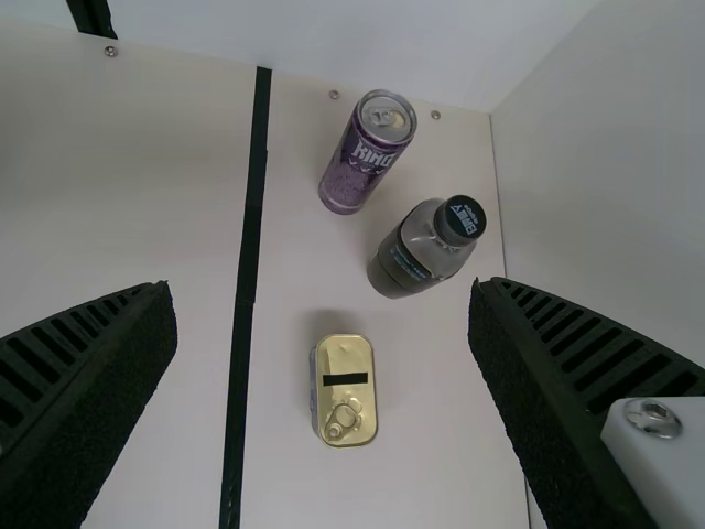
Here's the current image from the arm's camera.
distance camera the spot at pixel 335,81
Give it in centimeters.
Roughly 55.1 cm
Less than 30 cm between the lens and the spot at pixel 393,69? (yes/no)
No
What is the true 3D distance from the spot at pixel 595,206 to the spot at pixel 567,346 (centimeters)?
Roughly 39.9 cm
